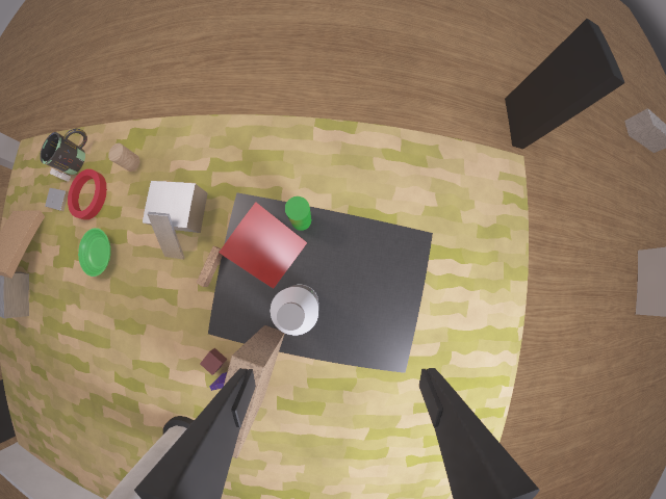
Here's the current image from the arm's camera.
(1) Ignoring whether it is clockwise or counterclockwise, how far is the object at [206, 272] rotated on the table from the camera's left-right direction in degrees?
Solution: 64
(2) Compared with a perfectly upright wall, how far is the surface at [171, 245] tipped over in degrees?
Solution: 38
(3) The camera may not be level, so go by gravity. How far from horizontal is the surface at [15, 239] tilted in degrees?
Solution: 31
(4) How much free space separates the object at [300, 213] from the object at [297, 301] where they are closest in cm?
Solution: 8.7
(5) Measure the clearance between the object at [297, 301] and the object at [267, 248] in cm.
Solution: 1.8
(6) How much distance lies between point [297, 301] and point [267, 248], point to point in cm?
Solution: 14.3
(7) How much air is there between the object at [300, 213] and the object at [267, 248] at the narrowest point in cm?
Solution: 0.7
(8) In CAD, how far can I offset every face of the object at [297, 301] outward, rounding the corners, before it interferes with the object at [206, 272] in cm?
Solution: 12.0
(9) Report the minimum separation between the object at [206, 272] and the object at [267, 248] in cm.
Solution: 1.1
